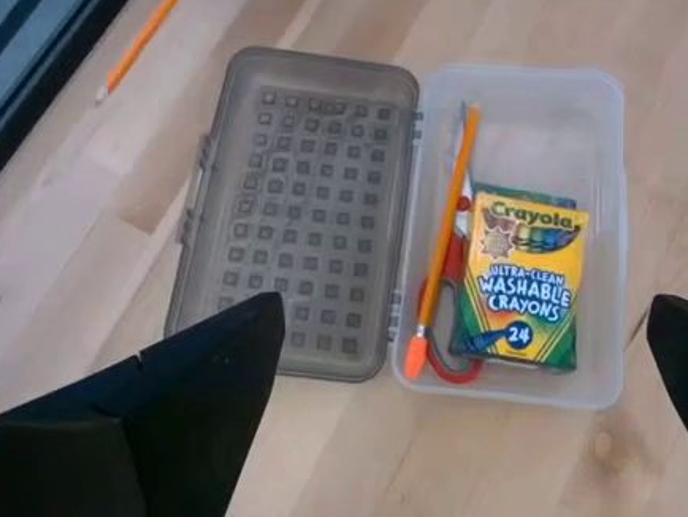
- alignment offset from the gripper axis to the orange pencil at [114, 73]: left: 257 mm / up: 39 mm
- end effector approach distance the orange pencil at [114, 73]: 337 mm
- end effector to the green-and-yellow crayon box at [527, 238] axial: 197 mm
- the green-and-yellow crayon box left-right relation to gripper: right
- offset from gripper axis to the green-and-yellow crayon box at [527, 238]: right: 56 mm / down: 52 mm
